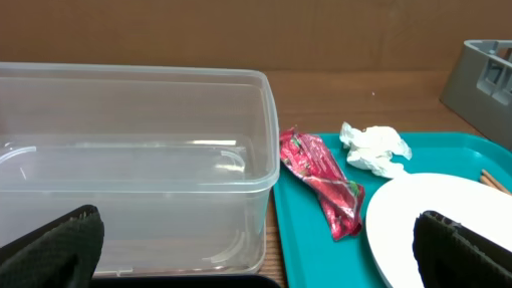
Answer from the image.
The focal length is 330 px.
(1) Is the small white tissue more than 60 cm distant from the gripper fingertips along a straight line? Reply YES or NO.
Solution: NO
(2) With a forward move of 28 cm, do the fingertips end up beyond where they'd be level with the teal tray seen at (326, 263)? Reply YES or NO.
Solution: YES
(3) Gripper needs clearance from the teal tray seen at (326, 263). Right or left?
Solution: left
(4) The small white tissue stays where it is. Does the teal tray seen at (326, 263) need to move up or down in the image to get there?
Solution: up
